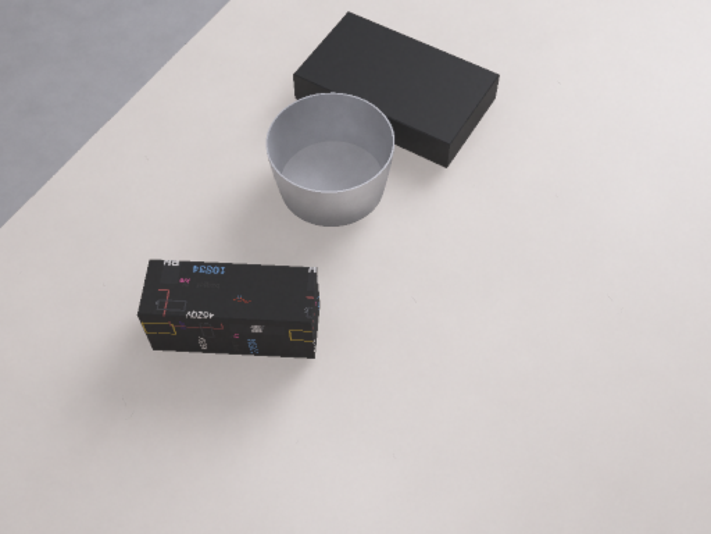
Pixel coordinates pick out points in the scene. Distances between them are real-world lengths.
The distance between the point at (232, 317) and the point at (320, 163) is 6.2 inches.
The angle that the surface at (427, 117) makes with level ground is 0°.
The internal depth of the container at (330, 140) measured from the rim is 1.7 inches.
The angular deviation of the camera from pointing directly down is 32°.
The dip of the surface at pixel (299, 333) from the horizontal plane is 90°.
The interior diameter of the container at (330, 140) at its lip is 3.2 inches.
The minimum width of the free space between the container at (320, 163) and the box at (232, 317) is 2.1 inches.
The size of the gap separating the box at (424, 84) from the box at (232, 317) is 5.3 inches.
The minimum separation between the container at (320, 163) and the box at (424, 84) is 0.5 inches.
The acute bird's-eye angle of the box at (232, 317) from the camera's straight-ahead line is 86°.
